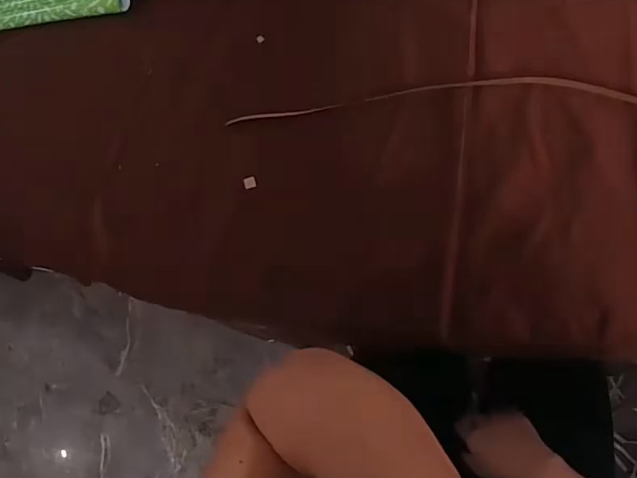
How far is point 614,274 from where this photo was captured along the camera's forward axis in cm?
38.3

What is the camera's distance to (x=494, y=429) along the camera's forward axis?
49.4 centimetres

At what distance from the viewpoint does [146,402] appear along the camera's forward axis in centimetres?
126.8

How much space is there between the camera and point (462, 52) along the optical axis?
48.4 cm

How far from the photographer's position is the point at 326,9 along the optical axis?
544 mm

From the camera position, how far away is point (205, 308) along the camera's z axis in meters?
0.57

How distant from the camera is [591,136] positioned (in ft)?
1.38

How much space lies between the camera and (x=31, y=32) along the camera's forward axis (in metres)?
0.67

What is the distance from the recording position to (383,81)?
496mm
